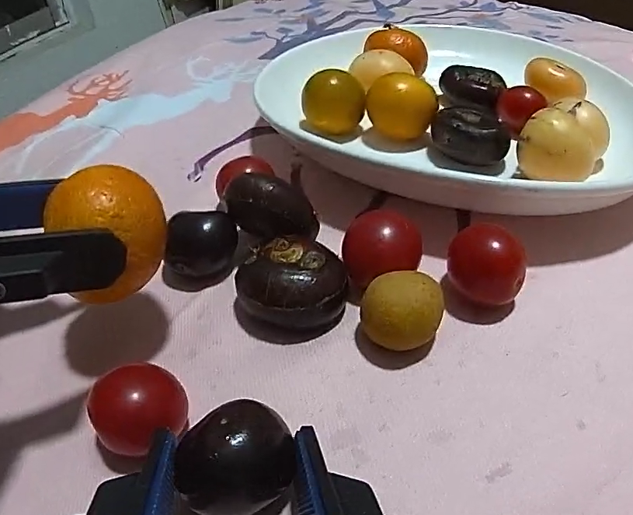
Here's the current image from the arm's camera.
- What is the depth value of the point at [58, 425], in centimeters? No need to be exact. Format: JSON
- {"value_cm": 14}
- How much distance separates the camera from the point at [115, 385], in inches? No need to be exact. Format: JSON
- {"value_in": 5}
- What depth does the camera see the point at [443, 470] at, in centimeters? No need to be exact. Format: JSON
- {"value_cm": 13}
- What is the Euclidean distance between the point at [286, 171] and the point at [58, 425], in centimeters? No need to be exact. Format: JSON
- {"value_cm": 17}
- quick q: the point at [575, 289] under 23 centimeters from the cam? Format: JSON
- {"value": true}
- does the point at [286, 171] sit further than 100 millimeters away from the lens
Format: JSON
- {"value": true}
